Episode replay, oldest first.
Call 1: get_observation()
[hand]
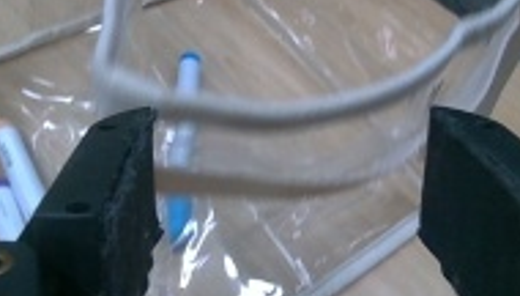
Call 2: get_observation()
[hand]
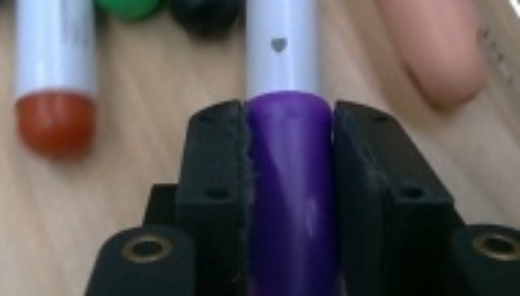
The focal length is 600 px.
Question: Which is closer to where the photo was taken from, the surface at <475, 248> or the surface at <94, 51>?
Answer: The surface at <475, 248>.

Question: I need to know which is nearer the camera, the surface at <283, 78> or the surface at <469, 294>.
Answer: The surface at <469, 294>.

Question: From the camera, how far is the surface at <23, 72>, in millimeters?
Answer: 109 mm.

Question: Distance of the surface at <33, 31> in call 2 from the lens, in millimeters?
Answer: 111 mm.

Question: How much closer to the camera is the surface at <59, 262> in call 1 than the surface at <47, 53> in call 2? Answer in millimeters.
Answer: 40 mm.

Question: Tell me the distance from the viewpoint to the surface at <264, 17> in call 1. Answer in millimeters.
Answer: 440 mm.

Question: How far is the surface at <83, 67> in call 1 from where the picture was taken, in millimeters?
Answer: 386 mm.

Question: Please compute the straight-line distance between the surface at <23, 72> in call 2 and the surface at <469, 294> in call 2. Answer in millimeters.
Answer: 85 mm.

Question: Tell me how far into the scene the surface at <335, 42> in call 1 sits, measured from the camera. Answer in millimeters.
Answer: 435 mm.

